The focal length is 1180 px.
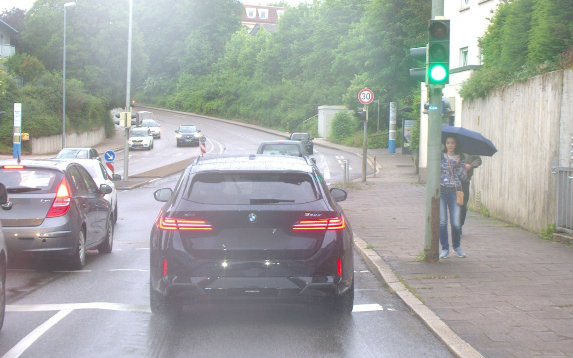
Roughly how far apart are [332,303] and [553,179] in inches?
429

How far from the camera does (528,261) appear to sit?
15606 mm

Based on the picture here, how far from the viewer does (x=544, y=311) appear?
11.1m

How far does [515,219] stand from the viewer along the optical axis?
76.0 ft

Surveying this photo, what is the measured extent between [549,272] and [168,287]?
6.04 m

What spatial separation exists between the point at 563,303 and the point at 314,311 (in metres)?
3.14

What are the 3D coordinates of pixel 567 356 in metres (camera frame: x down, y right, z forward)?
(1.30, 2.07, 8.72)

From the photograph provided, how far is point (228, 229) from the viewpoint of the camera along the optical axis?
32.0 ft

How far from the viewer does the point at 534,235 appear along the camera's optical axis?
67.5 feet

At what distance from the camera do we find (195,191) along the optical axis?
9.79 metres

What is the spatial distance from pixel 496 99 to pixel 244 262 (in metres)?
17.3

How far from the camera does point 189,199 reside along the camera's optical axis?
9.78 metres

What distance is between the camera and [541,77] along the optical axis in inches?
851

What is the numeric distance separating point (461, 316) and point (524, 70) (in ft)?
46.5

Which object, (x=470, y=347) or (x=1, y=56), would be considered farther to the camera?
(x=1, y=56)

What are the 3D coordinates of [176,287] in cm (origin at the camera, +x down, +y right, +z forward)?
(89, -90, 970)

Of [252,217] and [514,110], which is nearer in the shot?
[252,217]

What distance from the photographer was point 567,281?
13417mm

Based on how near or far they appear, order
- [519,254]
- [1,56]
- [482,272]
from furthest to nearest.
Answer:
[1,56] → [519,254] → [482,272]

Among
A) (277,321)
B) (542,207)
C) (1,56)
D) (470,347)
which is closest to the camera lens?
(470,347)

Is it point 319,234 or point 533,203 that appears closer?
point 319,234

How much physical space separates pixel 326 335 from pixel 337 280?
45cm

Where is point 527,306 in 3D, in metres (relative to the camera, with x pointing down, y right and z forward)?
(1.24, 2.37, 11.63)
